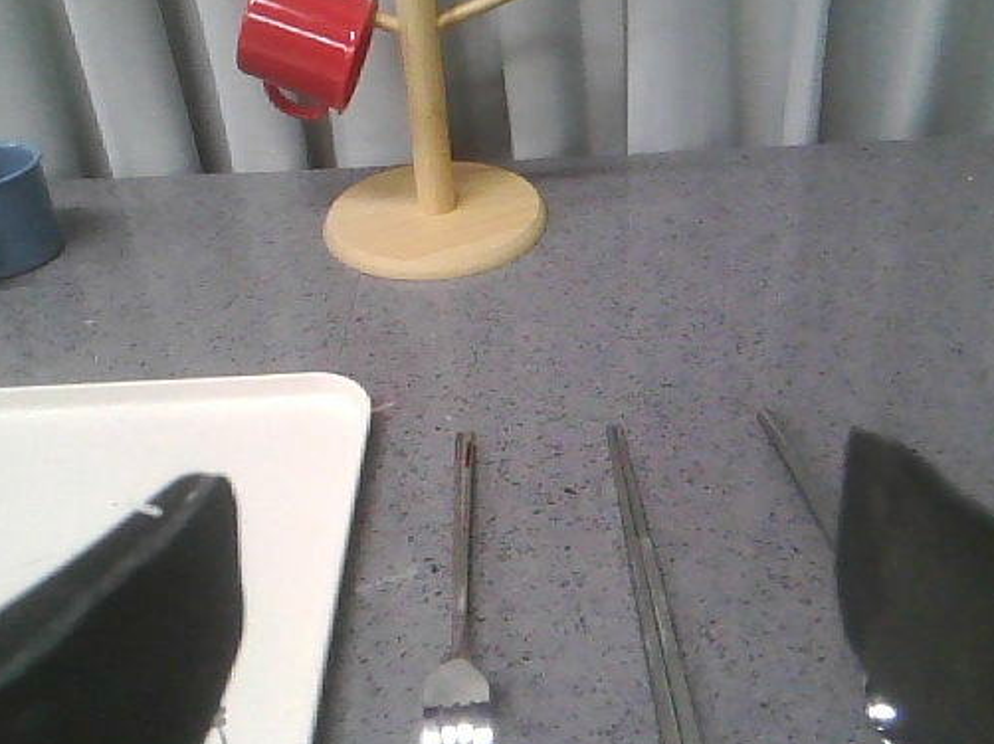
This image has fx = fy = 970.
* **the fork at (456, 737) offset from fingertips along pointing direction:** 6.5 in
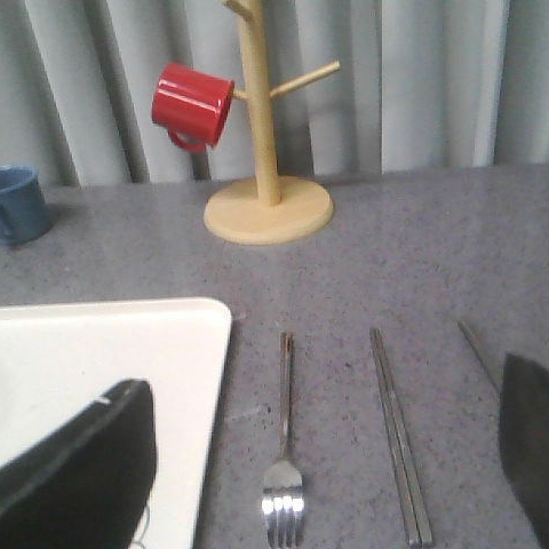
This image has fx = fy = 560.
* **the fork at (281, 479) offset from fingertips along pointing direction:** 7.3 in
